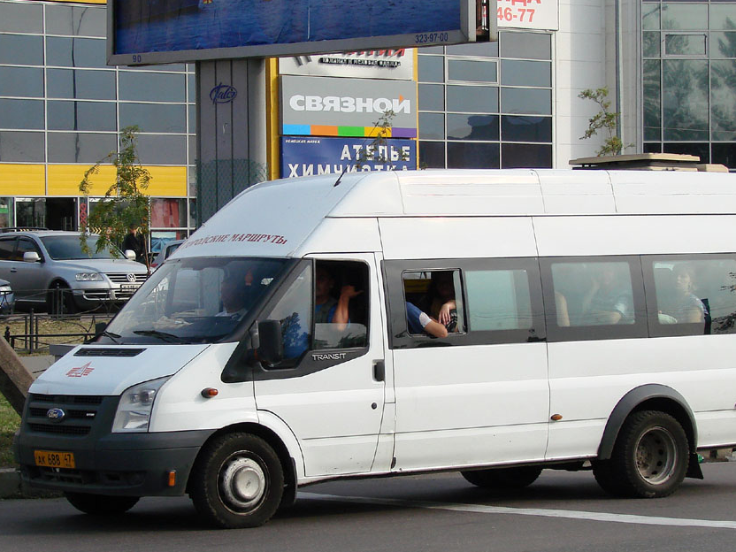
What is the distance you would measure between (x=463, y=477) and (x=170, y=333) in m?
3.89

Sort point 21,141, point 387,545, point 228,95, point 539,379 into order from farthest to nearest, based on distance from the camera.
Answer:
point 21,141, point 228,95, point 539,379, point 387,545

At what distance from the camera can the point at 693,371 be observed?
33.2 ft

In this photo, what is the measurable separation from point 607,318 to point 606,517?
1.67 metres

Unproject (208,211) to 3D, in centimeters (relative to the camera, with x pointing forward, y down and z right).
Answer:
(1555, -77, -192)

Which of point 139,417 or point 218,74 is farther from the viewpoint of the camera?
point 218,74

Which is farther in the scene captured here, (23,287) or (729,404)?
(23,287)

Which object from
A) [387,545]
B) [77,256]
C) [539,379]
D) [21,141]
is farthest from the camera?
[21,141]

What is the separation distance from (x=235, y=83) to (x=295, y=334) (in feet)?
24.1

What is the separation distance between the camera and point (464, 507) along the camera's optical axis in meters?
9.70

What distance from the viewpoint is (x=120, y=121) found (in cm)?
4156

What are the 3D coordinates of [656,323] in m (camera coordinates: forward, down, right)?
(10.03, 0.37, 2.26)

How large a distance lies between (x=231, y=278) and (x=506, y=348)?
2070 millimetres

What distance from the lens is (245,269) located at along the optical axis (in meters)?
8.98

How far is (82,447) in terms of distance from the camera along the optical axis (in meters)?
8.32

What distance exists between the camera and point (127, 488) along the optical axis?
8220 mm

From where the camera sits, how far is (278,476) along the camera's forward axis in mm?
8585

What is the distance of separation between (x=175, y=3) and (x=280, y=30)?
4.69 ft

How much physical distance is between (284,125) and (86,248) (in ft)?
19.4

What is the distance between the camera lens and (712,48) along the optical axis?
47305 mm

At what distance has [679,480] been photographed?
1012 cm

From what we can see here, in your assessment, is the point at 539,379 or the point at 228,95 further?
the point at 228,95

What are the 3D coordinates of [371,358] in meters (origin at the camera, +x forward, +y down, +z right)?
(8.92, 0.57, 0.03)
